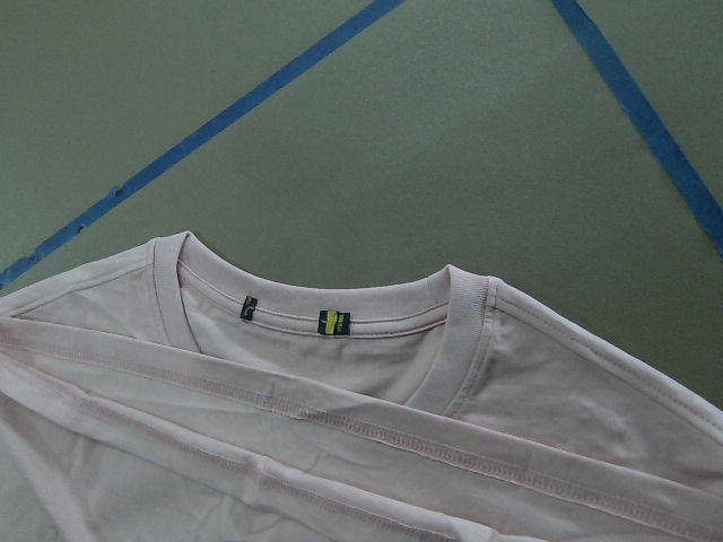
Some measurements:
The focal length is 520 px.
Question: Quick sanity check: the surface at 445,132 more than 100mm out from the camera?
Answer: yes

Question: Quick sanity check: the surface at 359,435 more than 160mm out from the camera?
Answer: yes

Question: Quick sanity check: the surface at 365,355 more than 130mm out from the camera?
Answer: yes

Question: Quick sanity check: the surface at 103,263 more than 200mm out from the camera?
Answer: yes

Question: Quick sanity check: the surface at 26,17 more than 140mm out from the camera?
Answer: yes

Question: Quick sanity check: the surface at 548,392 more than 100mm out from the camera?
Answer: yes

